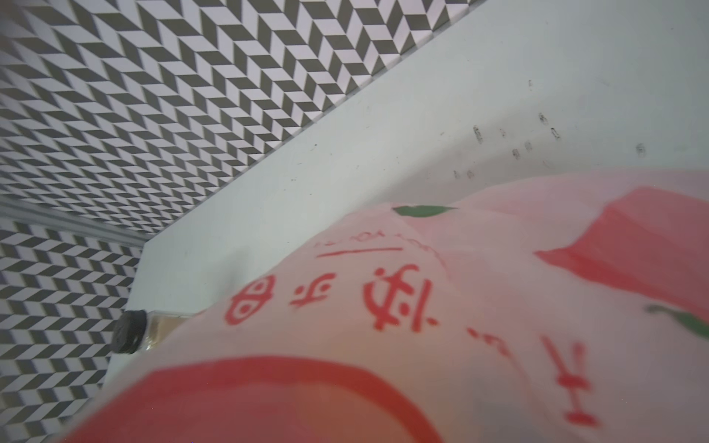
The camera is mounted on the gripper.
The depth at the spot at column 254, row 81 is 339 mm.
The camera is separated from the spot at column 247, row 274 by 345 mm.
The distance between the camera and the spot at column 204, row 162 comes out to 442 mm.
